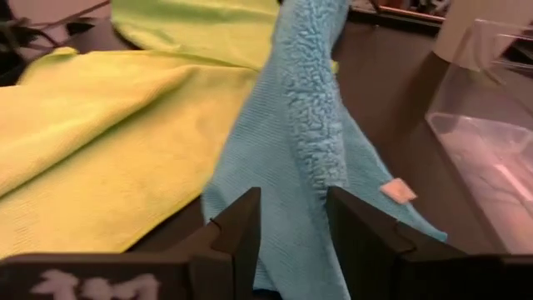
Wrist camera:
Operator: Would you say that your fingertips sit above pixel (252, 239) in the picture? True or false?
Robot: True
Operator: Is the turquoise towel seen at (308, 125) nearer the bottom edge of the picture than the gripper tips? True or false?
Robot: False
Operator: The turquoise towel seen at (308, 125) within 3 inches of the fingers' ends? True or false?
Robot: True
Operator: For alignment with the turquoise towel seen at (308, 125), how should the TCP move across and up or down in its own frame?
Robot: Right 0.3 inches and up 0.9 inches
